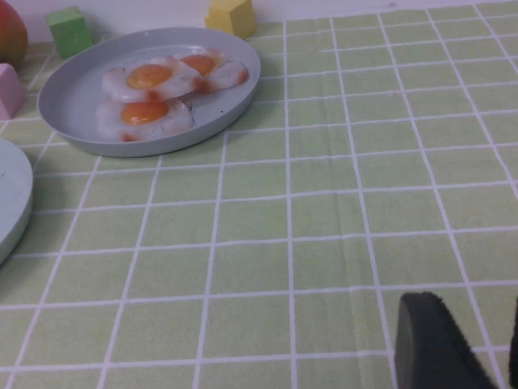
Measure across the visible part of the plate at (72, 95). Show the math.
Actual size ≈ 18.5 cm
Opposite edges: (42, 117), (260, 67)
Size in pixels = √((260 − 42)² + (117 − 67)²) = 224 px
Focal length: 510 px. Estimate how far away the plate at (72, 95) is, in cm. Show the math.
Depth = focal length × actual size / size in pixels = 510 × 18.5 / 224 = 42.1 cm
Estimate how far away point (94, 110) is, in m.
0.439
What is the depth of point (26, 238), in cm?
33.8
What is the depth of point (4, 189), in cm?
37.3
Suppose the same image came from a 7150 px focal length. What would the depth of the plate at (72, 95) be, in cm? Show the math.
Depth = focal length × actual size / size in pixels = 7150 × 18.5 / 224 = 590.5 cm
